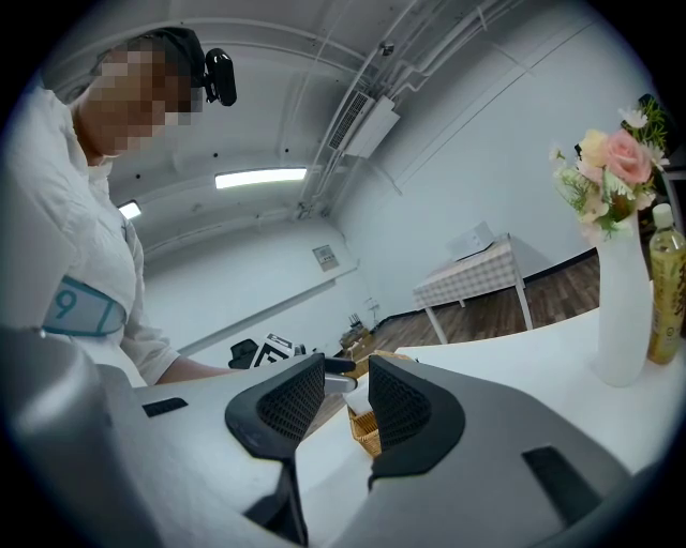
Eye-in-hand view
1. Is point (412, 272) more than 6m from where the picture was taken?
No.
2. please estimate depth for point (337, 147)
From the viewpoint of this photo, point (337, 147) is 1.94m away.
3. Depth difference? point (424, 310) vs. point (226, 365).
Relative to point (226, 365), point (424, 310) is further back by 0.79m.
